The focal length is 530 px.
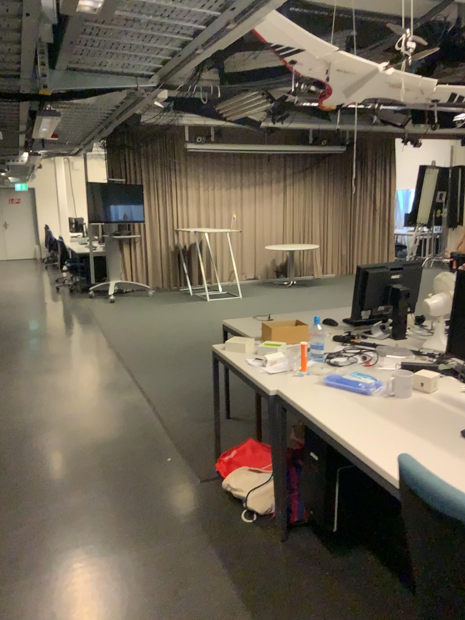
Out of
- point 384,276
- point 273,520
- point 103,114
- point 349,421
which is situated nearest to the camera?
point 349,421

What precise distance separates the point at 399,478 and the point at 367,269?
206cm

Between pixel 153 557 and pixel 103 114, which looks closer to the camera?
pixel 153 557

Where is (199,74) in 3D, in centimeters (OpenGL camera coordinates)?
(-15, 111, -247)

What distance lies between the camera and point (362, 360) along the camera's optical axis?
265cm

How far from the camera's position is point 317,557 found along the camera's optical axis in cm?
232

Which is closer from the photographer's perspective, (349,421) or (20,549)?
(349,421)

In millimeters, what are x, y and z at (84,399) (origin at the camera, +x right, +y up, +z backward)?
(-1179, -713, -4184)

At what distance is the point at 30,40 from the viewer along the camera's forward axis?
181cm

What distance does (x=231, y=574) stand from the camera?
2.24m

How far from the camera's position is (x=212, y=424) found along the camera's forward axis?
11.4 ft

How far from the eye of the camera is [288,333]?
3.13 meters

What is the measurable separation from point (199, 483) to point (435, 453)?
1.55 m

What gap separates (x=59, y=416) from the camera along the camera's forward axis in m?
3.85

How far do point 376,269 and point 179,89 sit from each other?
1505mm

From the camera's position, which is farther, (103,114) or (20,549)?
(103,114)

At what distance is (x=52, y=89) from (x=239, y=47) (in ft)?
3.24

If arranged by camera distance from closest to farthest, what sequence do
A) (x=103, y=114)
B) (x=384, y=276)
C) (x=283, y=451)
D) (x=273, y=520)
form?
(x=283, y=451) → (x=273, y=520) → (x=384, y=276) → (x=103, y=114)

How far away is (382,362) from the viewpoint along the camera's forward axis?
262cm

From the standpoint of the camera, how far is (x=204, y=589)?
216 centimetres

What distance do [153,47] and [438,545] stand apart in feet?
6.45

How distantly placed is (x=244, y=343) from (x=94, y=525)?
121 cm

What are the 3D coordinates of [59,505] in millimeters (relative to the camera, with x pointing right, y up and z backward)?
(-892, -1009, -2722)
